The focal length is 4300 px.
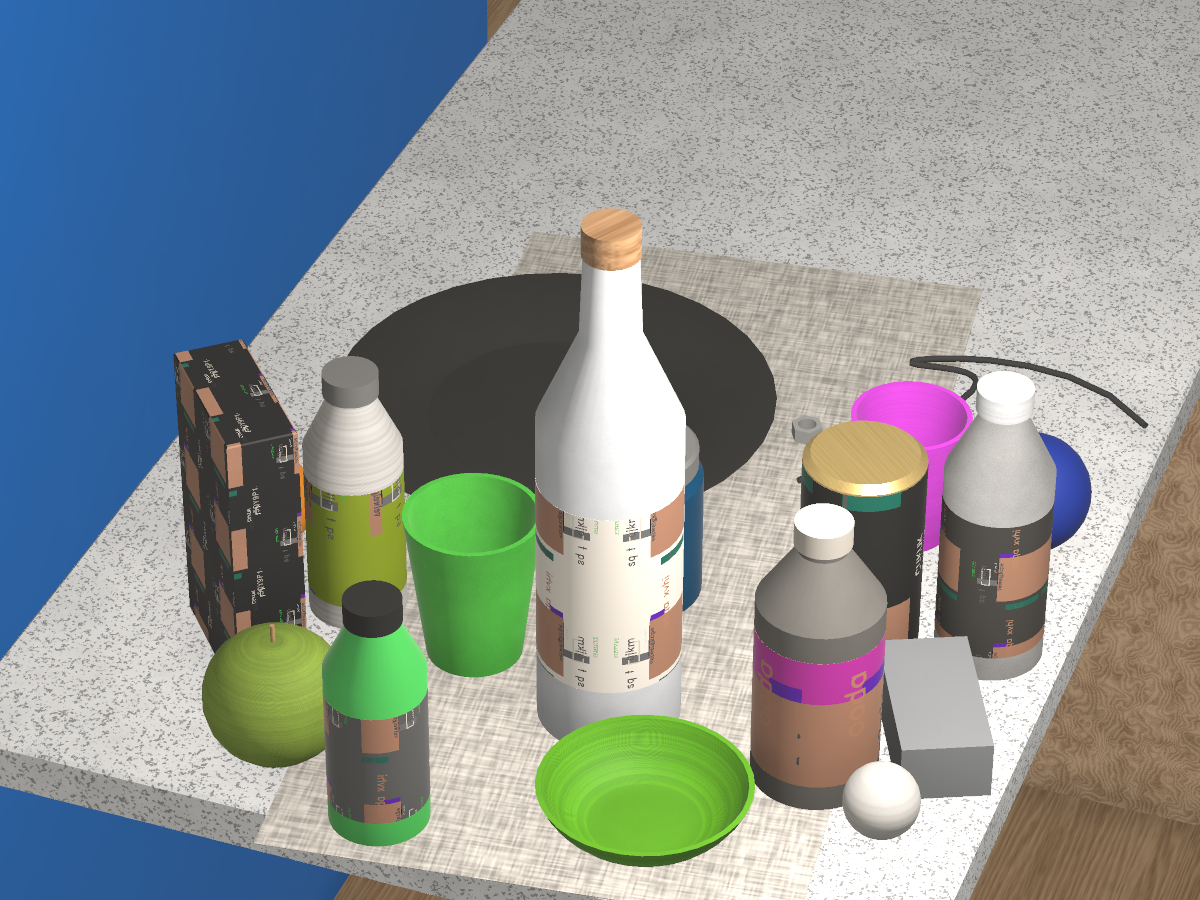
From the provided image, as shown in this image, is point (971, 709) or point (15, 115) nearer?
point (971, 709)

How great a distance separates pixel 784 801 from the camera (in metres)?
2.205

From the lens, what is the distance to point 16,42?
2.658m

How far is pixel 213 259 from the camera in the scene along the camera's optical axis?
3.034m

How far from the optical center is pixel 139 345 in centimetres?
294.0

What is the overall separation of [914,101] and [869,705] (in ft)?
2.306

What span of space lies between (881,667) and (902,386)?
0.253m

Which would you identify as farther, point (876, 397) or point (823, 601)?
point (876, 397)

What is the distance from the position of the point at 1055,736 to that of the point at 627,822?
4.962 ft

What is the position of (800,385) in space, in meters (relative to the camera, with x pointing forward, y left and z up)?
(2.516, -0.117, 0.038)

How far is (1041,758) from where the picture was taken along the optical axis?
3.671m

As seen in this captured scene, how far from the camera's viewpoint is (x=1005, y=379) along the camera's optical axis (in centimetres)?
222.3

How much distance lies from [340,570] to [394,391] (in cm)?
21.4

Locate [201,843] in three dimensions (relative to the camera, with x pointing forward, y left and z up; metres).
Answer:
(3.251, 0.301, -0.297)

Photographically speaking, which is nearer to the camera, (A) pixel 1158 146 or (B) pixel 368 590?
(B) pixel 368 590

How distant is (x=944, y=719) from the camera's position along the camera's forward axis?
87.07 inches

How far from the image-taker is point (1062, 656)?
2.309m
